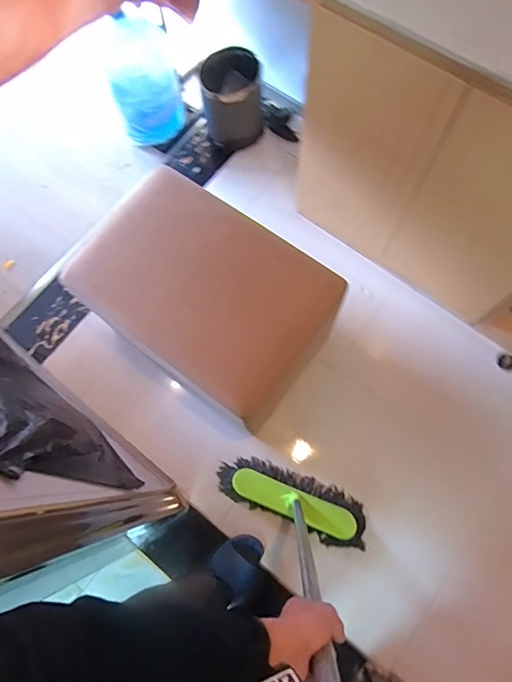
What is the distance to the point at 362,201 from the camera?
4.275 feet

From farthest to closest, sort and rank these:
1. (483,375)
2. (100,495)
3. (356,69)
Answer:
(483,375)
(356,69)
(100,495)

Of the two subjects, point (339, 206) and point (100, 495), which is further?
point (339, 206)

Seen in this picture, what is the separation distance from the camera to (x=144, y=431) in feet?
4.811

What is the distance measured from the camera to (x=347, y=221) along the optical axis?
140.7cm

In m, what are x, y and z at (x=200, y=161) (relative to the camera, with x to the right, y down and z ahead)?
(-0.231, -0.744, 1.822)

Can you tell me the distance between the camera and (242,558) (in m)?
1.273

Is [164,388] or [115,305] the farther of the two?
[164,388]

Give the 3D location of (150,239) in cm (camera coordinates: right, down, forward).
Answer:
(-28.6, -27.5, 119.3)

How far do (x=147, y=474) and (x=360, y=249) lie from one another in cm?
98.5

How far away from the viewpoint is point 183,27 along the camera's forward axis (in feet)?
5.112

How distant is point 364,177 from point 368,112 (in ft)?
0.645

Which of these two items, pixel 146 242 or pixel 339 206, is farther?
pixel 339 206

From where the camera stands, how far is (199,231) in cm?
121.1

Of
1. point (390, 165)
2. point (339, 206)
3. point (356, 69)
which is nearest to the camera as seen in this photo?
point (356, 69)

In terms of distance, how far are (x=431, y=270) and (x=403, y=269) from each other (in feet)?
0.324

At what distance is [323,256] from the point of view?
5.379 ft

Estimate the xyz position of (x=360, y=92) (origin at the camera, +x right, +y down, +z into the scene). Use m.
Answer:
(0.240, -0.570, 1.007)

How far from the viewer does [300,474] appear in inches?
54.84

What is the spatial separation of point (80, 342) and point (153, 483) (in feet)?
1.960

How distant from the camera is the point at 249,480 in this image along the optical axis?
1.346 m

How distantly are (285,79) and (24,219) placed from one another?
1.216 meters

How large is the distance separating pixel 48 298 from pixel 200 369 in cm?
73.1
